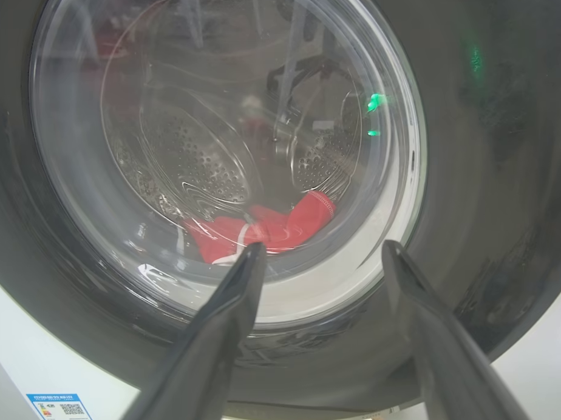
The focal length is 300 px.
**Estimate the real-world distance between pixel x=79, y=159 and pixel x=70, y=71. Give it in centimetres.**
7.5cm or so.

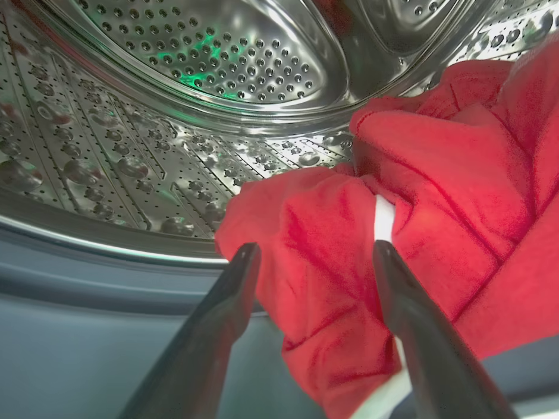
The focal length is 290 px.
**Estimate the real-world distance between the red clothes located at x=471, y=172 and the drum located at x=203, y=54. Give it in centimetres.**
33.3cm or so.

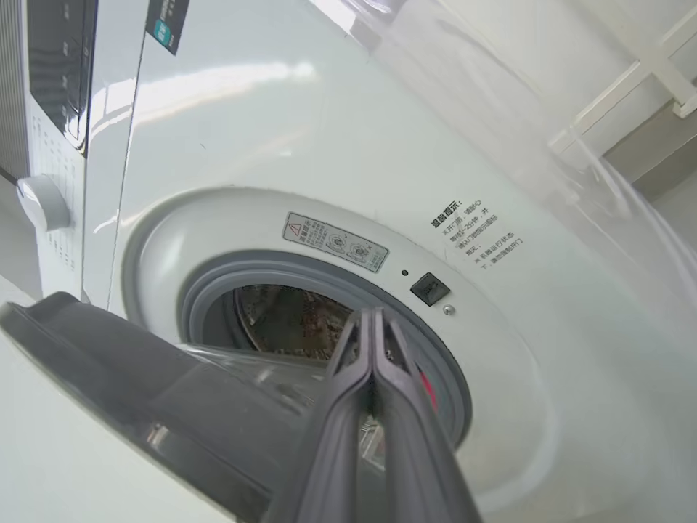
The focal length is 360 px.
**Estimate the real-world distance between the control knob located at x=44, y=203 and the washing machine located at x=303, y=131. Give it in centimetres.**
27.7cm or so.

